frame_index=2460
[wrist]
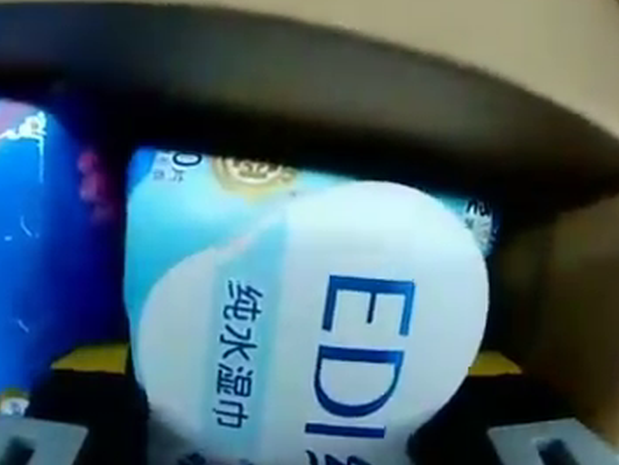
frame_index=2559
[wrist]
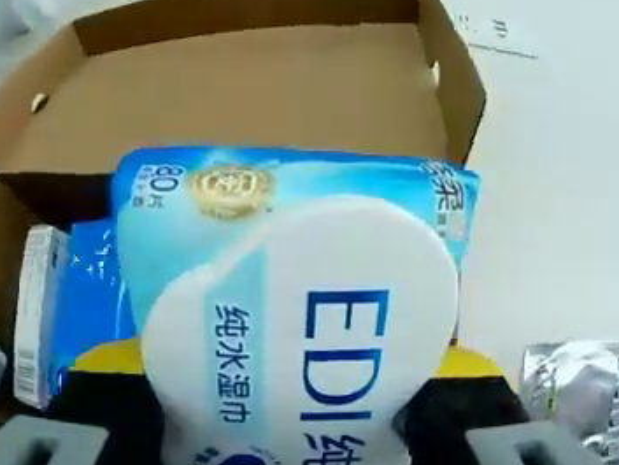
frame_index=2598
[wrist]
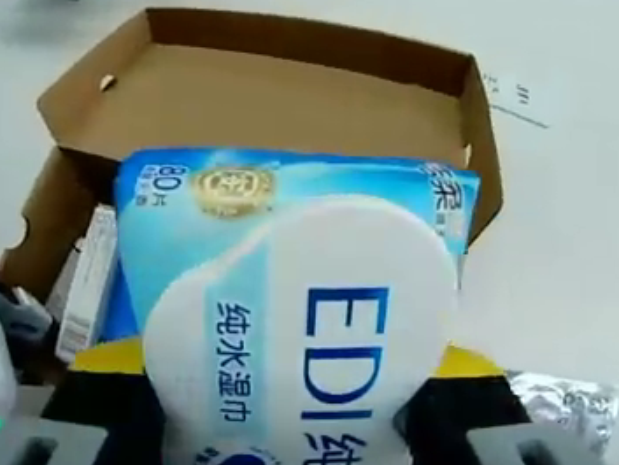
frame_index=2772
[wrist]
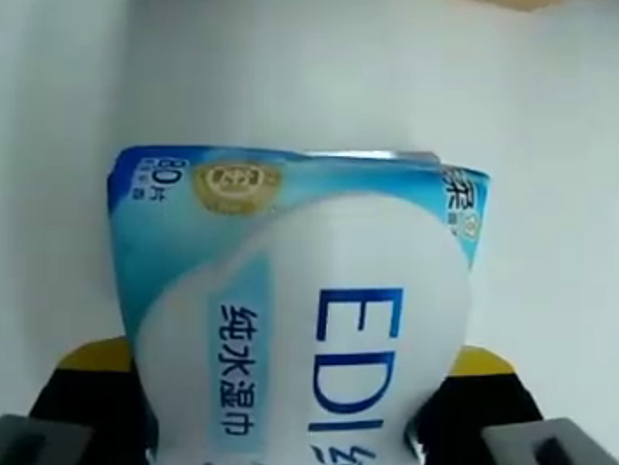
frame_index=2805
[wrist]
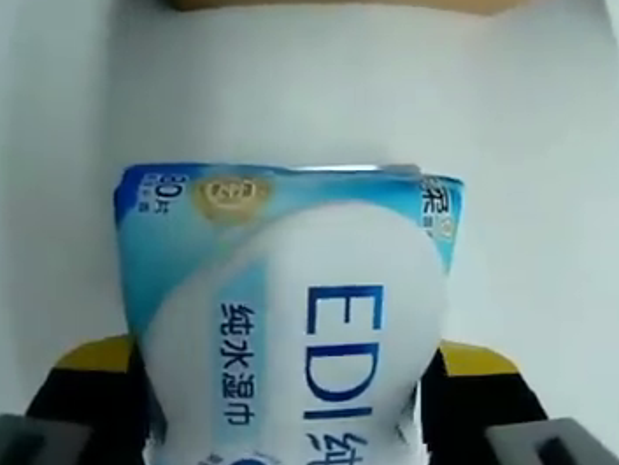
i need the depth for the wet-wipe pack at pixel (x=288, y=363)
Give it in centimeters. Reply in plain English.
I'd estimate 7.5 cm.
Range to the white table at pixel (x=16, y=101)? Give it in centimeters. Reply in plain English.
About 11.7 cm from the camera.
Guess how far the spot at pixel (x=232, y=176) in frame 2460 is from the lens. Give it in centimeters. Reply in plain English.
Roughly 8.0 cm from the viewpoint.
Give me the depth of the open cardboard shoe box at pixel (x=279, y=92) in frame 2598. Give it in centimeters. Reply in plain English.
Close to 25.3 cm.
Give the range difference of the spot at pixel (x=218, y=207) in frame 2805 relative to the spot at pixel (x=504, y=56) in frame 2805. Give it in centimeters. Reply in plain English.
-8.2 cm.
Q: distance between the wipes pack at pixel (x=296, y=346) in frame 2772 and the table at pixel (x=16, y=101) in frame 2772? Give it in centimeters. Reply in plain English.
Looks like 14.6 cm.
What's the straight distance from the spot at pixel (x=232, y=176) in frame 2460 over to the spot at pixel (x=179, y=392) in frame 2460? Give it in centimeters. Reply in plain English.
Just about 5.2 cm.
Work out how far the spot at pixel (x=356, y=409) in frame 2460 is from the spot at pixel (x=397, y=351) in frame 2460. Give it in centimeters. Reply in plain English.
Best guess: 1.6 cm.
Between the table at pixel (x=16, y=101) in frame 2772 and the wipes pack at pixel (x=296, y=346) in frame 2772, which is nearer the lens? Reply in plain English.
The wipes pack is closer.
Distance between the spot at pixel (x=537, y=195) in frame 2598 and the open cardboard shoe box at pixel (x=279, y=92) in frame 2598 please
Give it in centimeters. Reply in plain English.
About 24.1 cm, straight-line.
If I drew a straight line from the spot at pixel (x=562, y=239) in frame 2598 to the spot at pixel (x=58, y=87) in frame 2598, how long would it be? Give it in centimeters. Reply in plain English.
Around 43.3 cm, point to point.
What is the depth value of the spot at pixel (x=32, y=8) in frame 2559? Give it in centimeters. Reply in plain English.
37.4 cm from the camera.
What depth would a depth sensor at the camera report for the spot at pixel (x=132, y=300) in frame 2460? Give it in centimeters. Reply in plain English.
It's roughly 7.9 cm from the lens.
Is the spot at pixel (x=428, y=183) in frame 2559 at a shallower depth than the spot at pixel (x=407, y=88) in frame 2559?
Yes
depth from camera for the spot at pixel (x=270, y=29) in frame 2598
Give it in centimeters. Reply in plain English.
It's about 25.3 cm away.
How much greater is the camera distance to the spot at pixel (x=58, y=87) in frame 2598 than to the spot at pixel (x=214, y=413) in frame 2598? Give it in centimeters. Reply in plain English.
My estimate is 13.7 cm.
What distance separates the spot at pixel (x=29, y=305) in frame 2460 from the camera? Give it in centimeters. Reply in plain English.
I'd say 7.3 cm.
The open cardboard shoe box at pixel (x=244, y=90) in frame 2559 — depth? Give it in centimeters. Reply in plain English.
The open cardboard shoe box at pixel (x=244, y=90) in frame 2559 sits about 20.0 cm away.
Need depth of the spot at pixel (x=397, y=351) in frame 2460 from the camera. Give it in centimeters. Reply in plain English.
Roughly 7.6 cm from the viewpoint.
